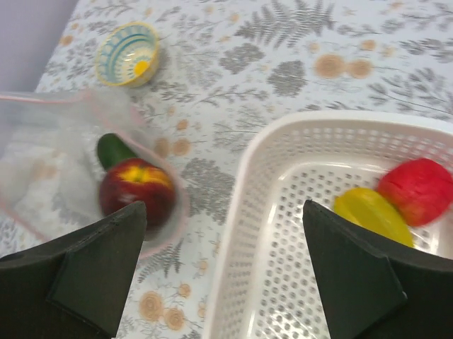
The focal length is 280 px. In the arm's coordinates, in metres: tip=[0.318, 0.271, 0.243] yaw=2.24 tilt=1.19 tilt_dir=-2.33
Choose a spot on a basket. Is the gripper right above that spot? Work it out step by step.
Basket: at (313, 155)
Where the gripper would land: (285, 236)
Offset right in the picture ≈ 0.044 m
Offset up in the picture ≈ 0.101 m
Picture right, in the arm's axes = (cos(yaw), sin(yaw)) = (cos(2.24), sin(2.24)) = (-0.620, 0.784)
Picture up, in the arm's axes = (-sin(yaw), cos(yaw)) = (-0.784, -0.620)
Move = offset right × picture right + offset up × picture up = 0.044 × (-0.620, 0.784) + 0.101 × (-0.784, -0.620) = (-0.106, -0.028) m
Target = tip + move = (0.318, 0.271) + (-0.106, -0.028) = (0.212, 0.243) m
Length of the move = √((-0.106)² + (-0.028)²) = 0.110 m
Lined up (within 0.02 m)? 0.110 ≥ 0.02, so no
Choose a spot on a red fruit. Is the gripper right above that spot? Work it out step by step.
Red fruit: at (417, 187)
Where the gripper would land: (285, 236)
Offset right in the picture ≈ 0.137 m
Offset up in the picture ≈ 0.037 m
Picture right, in the arm's axes = (cos(yaw), sin(yaw)) = (cos(2.24), sin(2.24)) = (-0.620, 0.784)
Picture up, in the arm's axes = (-sin(yaw), cos(yaw)) = (-0.784, -0.620)
Move = offset right × picture right + offset up × picture up = 0.137 × (-0.620, 0.784) + 0.037 × (-0.784, -0.620) = (-0.114, 0.084) m
Target = tip + move = (0.318, 0.271) + (-0.114, 0.084) = (0.204, 0.355) m
Length of the move = √((-0.114)² + 0.084²) = 0.142 m
Lined up (within 0.02 m)? 0.142 ≥ 0.02, so no
